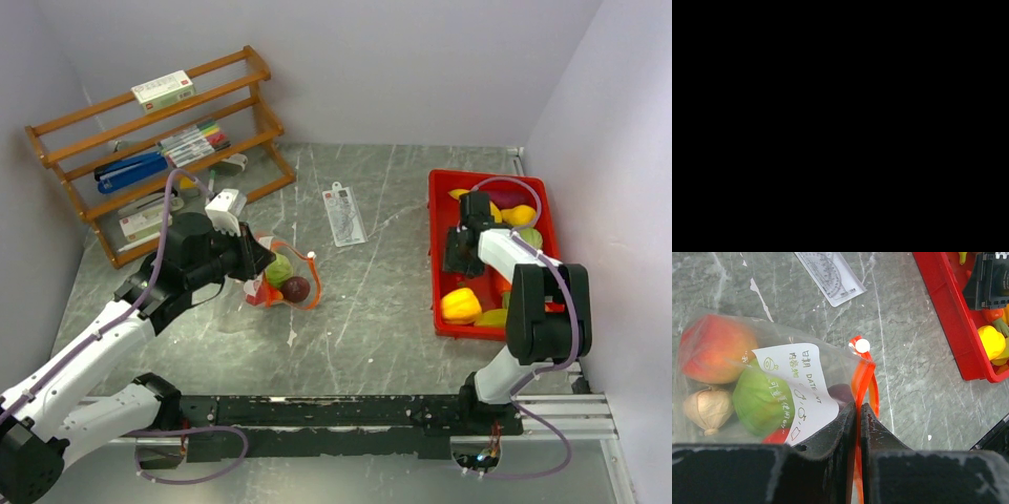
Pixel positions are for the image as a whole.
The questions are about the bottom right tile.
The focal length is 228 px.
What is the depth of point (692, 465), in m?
0.032
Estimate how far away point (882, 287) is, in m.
0.445
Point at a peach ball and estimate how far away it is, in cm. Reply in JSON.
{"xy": [710, 354], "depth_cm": 23.0}
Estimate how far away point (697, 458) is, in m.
0.033
